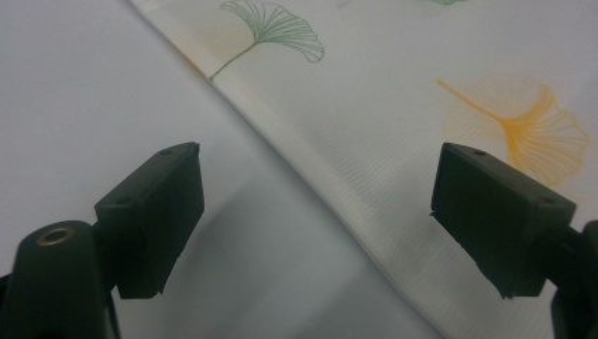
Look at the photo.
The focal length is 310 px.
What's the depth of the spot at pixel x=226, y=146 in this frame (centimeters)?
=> 12.3
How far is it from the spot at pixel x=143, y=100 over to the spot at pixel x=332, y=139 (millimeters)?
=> 84
